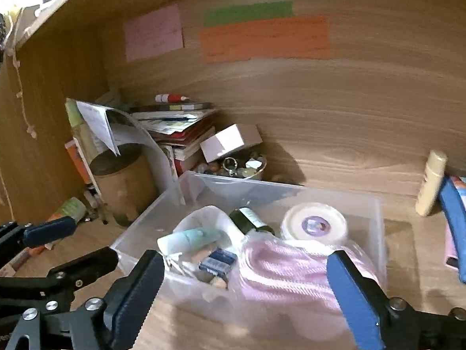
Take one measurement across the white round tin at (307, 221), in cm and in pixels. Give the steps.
Actual size ≈ 6.5 cm
Edge pixels: (283, 218), (347, 226)
Size in pixels = √((347 − 283)² + (226 − 218)²) = 64 px
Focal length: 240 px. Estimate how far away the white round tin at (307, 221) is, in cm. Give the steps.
Distance = focal length × actual size / size in pixels = 240 × 6.5 / 64 = 24.4 cm
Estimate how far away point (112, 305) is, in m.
0.07
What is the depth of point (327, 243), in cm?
21.2
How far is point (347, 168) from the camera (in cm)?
37.1
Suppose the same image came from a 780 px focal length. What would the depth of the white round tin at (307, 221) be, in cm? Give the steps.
Distance = focal length × actual size / size in pixels = 780 × 6.5 / 64 = 79.2 cm
